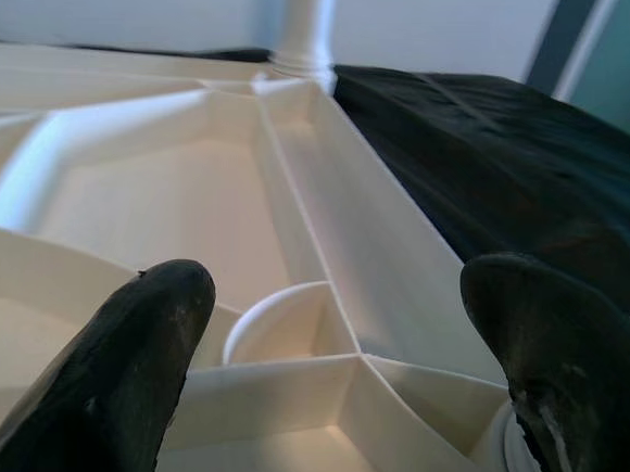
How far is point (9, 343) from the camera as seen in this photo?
5.24 inches

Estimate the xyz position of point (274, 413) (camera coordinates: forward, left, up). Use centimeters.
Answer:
(12.2, 1.1, -5.0)

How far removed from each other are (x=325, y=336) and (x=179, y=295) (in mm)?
71

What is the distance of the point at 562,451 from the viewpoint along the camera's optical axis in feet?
0.227

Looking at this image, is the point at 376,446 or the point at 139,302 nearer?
the point at 139,302

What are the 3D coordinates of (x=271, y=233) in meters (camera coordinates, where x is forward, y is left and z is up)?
(0.210, 0.021, 0.001)

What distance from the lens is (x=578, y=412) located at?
6.6 cm

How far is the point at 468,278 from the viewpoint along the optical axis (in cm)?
9.8

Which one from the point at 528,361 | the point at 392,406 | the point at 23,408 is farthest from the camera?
the point at 392,406

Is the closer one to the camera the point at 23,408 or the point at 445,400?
the point at 23,408

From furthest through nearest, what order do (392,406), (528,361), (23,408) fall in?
(392,406)
(528,361)
(23,408)

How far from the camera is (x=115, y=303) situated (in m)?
0.074

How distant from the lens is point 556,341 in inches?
2.83

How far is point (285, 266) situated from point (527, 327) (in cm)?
11.9

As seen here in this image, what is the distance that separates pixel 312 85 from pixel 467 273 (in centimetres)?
32.6

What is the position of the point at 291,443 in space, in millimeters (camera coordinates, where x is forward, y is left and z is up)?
(126, 7, -60)

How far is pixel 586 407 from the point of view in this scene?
65 mm

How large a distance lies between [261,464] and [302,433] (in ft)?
0.053

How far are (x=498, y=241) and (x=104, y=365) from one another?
23.9cm

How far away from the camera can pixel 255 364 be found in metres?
0.113

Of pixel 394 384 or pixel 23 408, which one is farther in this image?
pixel 394 384

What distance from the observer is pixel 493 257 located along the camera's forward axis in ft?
0.305
